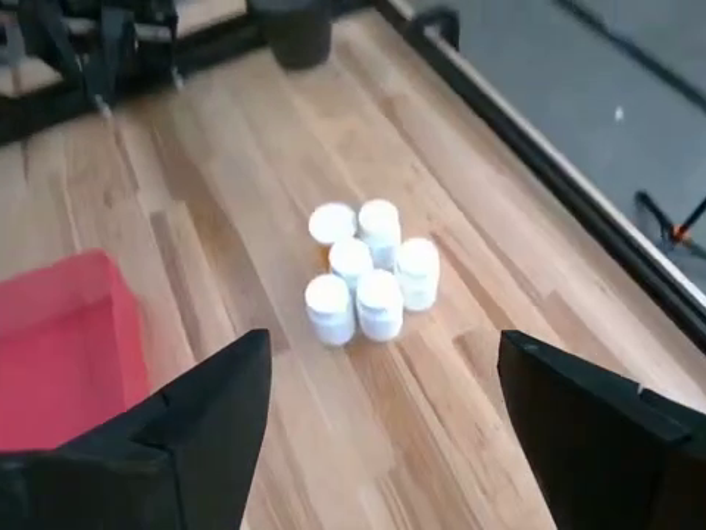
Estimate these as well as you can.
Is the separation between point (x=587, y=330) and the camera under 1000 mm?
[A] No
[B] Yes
B
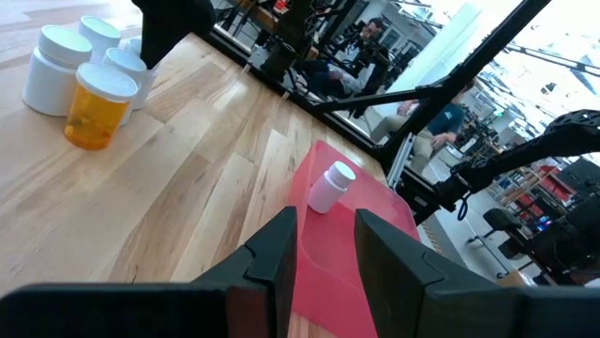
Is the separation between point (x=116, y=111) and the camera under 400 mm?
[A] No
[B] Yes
B
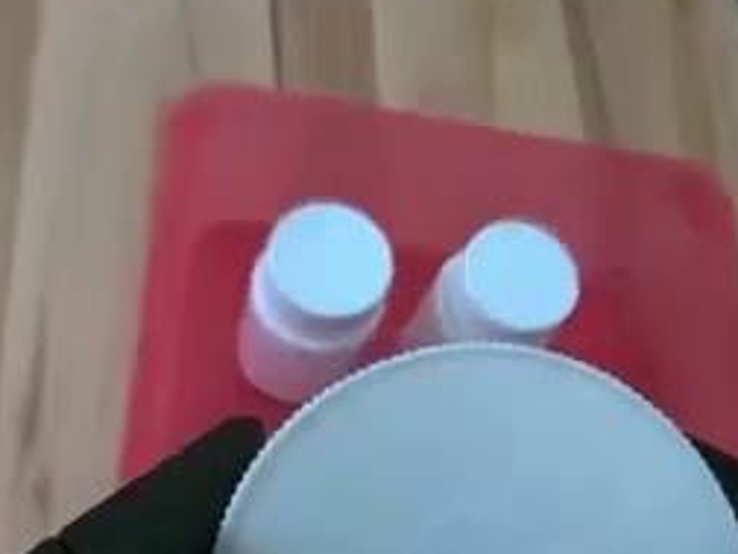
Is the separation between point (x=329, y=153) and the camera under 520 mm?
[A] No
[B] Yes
B
